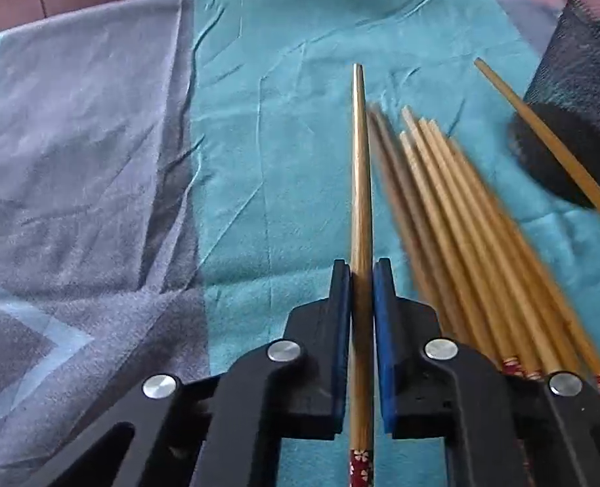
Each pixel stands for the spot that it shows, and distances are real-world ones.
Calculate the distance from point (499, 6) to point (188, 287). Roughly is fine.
0.33 m
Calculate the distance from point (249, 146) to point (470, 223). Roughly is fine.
0.11 m
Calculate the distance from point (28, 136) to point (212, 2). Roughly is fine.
0.16 m
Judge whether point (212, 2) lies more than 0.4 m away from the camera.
no
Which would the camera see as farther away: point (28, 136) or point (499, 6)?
point (499, 6)
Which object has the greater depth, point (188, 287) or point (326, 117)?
point (326, 117)
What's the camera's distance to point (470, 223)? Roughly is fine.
0.17 m
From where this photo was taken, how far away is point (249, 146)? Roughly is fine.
0.19 m
